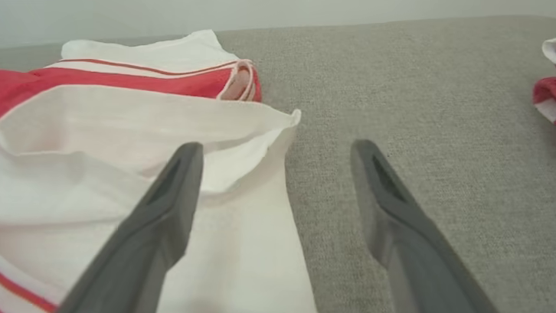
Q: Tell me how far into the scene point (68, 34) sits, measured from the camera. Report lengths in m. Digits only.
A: 0.545
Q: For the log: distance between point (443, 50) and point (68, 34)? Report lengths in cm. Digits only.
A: 51.5
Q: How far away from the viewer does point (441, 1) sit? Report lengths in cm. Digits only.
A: 51.0
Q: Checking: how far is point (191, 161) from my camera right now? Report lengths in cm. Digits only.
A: 10.4
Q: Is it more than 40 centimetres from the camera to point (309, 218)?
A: no
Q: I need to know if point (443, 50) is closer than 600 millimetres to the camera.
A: yes
